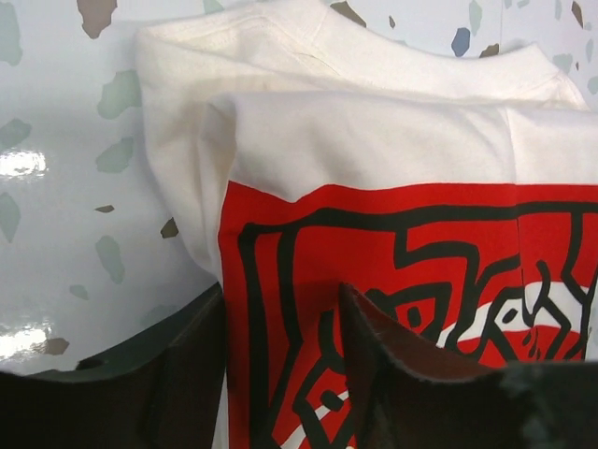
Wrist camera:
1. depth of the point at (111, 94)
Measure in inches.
4.8
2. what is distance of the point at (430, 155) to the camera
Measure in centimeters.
15.1
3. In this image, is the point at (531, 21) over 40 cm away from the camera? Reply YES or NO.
NO
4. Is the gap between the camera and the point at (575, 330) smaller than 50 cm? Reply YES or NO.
YES
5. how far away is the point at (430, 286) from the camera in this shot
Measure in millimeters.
165
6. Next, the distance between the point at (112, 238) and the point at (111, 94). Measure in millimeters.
50
